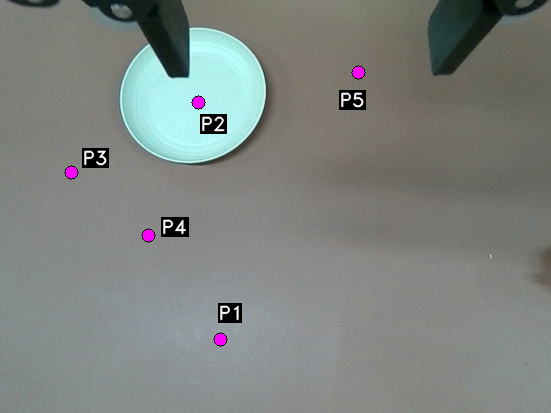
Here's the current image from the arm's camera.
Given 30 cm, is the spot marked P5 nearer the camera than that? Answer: nope
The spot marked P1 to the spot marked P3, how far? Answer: 34.4 cm
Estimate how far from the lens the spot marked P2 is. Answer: 64.4 cm
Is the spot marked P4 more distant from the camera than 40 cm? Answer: yep
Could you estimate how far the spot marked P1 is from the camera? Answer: 57.2 cm
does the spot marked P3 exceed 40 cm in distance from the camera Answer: yep
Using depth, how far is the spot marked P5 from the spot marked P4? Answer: 41.2 cm
